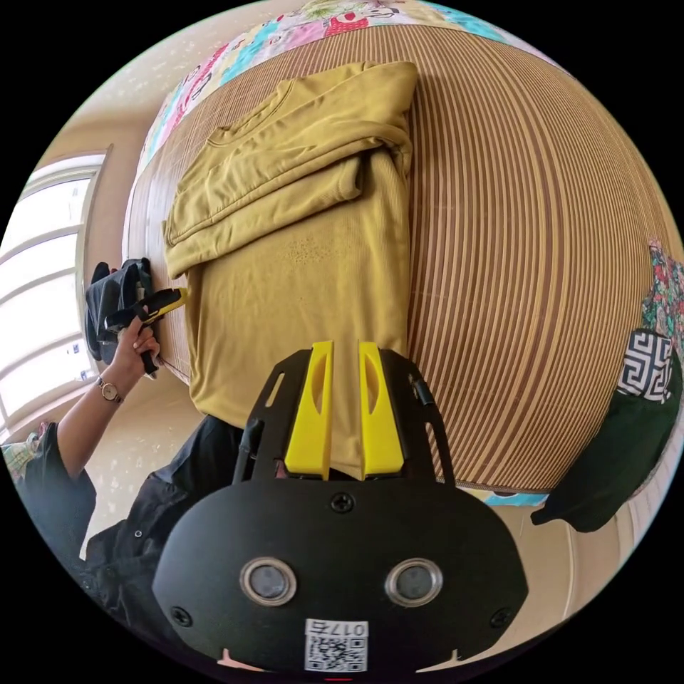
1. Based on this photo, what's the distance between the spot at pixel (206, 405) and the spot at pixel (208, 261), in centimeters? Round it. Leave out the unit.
37
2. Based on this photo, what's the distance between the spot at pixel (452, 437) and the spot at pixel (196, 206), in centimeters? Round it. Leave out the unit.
63
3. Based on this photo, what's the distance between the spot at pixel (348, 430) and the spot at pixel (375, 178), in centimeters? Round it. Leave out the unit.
32
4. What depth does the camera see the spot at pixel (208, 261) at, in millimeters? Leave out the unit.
341
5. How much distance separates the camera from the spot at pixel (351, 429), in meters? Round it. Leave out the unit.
0.26
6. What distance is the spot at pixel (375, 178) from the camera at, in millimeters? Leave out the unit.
171
